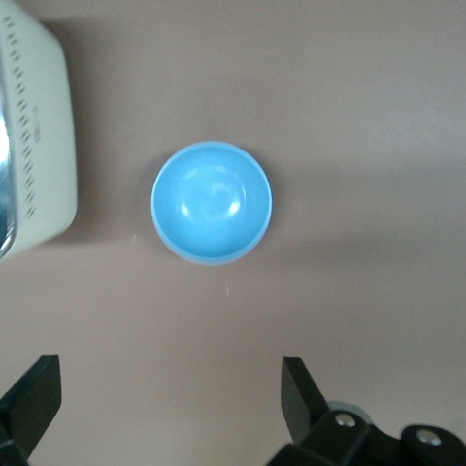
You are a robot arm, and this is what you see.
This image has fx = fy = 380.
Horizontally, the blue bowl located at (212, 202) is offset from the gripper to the right.
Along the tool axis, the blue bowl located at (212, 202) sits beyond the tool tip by 30.0 cm.
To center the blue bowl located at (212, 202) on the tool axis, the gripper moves 3.1 cm to the right and 7.8 cm up.
